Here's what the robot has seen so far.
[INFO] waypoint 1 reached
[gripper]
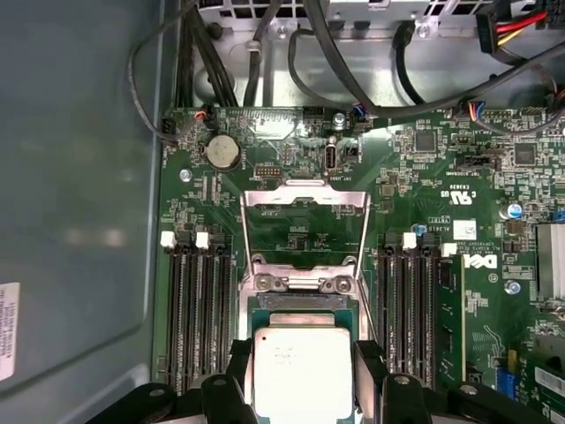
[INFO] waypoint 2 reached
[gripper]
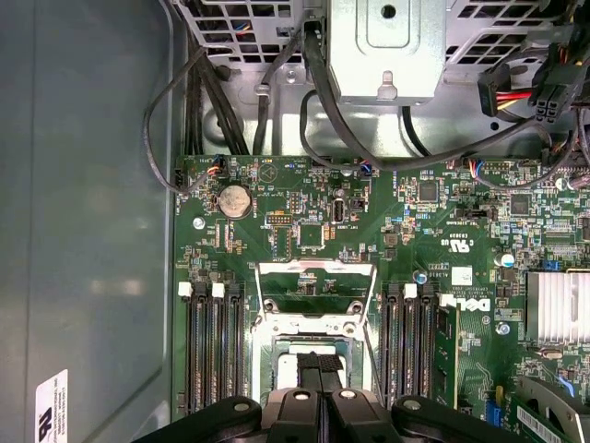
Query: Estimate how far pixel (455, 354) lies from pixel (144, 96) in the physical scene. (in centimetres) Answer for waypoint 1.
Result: 21.8 centimeters
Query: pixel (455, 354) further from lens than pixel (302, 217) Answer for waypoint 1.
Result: no
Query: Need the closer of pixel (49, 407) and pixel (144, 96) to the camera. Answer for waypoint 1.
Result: pixel (49, 407)
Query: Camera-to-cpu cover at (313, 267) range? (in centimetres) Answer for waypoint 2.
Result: 23.0 centimeters
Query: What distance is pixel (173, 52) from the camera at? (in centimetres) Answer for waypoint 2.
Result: 23.0 centimeters
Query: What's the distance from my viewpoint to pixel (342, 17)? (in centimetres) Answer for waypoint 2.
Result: 15.2 centimeters
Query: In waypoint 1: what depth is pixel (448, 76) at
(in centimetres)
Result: 22.6 centimeters
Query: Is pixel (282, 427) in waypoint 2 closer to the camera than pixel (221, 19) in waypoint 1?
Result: yes
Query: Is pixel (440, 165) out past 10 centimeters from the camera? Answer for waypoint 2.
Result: yes
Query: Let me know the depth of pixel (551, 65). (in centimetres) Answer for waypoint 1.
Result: 20.7 centimeters
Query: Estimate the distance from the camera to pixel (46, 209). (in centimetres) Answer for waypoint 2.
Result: 12.2 centimeters
